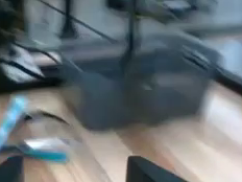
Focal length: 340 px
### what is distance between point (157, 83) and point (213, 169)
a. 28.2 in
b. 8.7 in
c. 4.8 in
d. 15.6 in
c.

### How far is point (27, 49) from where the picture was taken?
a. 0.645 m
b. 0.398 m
a.

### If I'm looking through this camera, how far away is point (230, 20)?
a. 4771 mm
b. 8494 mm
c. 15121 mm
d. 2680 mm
a.

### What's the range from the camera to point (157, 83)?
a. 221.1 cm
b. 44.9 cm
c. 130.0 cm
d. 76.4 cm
b.

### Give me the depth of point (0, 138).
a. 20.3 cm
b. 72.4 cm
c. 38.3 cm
c.

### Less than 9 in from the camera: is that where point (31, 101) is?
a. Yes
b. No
b.

